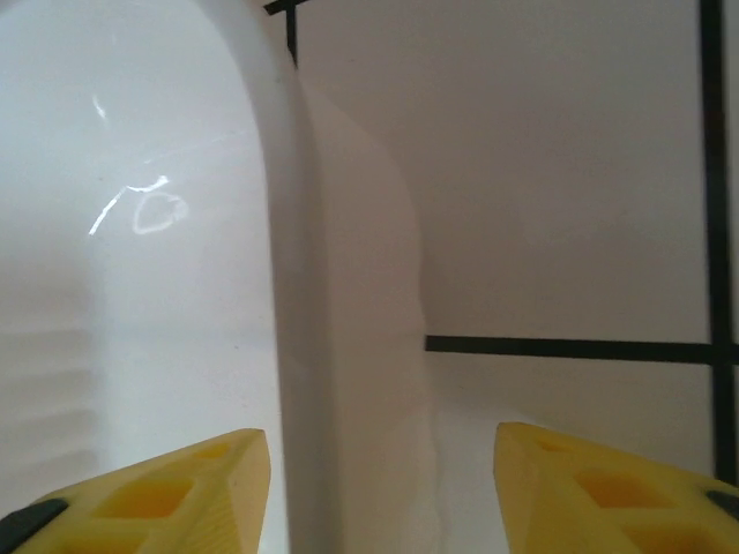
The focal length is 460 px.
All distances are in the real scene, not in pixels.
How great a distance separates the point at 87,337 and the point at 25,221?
0.154ft

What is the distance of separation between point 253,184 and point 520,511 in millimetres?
111

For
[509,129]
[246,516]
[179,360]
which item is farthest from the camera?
[179,360]

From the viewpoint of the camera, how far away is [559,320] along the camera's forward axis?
95 millimetres

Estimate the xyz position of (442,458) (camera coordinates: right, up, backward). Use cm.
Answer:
(1.7, -4.2, -10.7)

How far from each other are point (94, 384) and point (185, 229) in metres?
0.073

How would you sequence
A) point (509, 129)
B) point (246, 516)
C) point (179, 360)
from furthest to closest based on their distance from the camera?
point (179, 360), point (509, 129), point (246, 516)

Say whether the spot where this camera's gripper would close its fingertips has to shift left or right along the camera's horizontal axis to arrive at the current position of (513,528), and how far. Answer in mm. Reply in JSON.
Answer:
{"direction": "right", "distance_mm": 24}

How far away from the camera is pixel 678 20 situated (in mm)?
85

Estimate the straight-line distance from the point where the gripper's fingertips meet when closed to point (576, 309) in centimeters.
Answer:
5.0

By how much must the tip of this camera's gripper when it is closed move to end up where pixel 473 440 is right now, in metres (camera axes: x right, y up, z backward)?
(0.022, -0.001, -0.010)

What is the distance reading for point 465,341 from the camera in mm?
100

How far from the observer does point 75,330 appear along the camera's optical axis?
168mm

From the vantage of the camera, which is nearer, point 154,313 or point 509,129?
point 509,129

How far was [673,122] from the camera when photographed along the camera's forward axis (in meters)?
0.085

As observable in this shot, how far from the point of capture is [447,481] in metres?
0.107

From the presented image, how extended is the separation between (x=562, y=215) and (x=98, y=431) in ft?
0.570

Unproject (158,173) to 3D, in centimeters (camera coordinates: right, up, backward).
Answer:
(-7.1, 3.7, -15.4)

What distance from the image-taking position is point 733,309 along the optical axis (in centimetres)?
8.1

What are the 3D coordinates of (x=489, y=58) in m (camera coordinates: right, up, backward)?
(0.027, 0.050, -0.102)

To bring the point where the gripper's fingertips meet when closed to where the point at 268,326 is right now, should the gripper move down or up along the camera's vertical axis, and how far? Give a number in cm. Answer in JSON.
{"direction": "up", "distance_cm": 2.1}

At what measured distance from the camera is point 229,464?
7.4 centimetres

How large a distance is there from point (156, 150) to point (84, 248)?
1.92 inches

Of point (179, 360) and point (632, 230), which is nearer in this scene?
point (632, 230)

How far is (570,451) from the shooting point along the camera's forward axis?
7.4 cm

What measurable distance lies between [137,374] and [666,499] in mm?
159

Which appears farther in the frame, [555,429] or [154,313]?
[154,313]
